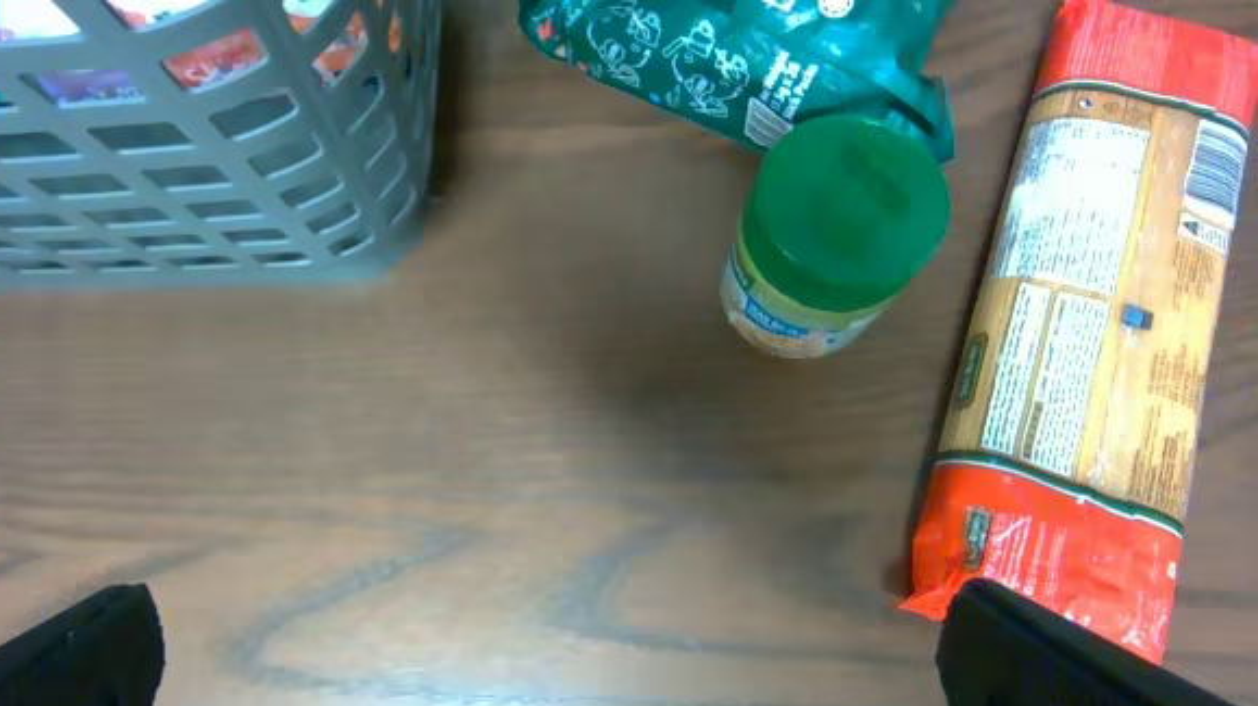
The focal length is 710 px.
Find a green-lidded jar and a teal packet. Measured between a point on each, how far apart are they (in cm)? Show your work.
Green-lidded jar: at (846, 218), depth: about 23.7 cm
Teal packet: at (752, 66), depth: about 28.1 cm
Difference in the image plane: about 7.4 cm
Depth difference = 28.1 - 23.7 = 4.4 cm
Straight-line distance = sqrt(difference in the image plane^2 + depth difference^2) = sqrt(7.4^2 + 4.4^2) = 8.6 cm
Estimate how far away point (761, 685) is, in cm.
27.2
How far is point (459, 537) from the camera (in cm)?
29.7
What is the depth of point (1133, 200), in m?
0.285
